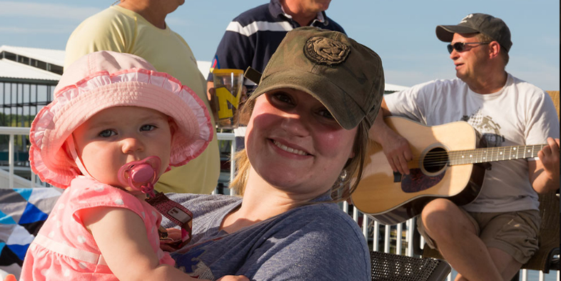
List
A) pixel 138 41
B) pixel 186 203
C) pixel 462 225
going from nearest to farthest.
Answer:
pixel 186 203
pixel 138 41
pixel 462 225

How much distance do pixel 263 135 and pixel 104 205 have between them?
1.38 feet

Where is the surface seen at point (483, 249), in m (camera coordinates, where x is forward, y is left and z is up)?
(3.12, -1.11, -0.60)

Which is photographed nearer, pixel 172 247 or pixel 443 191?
pixel 172 247

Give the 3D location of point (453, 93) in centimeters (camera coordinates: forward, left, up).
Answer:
(361, -110, 30)

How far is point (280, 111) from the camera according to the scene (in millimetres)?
1326

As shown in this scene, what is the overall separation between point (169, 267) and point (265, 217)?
0.40 m

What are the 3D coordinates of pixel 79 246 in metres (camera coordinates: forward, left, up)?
(1.10, 0.39, -0.20)

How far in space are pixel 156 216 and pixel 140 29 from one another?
1.31 metres

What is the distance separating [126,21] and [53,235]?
4.32 ft

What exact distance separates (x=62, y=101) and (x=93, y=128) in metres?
0.10

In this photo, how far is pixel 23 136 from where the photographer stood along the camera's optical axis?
577cm

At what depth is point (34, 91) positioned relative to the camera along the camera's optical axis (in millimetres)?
26531

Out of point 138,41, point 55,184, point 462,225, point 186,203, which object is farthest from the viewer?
point 462,225

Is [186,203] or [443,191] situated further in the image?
[443,191]

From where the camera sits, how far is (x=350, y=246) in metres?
1.17

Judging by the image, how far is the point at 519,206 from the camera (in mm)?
3262

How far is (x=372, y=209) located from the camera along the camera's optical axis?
3.63 m

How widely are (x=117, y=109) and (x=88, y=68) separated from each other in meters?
0.15

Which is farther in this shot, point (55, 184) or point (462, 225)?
point (462, 225)

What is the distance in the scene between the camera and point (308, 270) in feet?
3.51

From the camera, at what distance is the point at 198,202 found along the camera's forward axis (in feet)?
5.35

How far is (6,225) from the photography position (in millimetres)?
2199
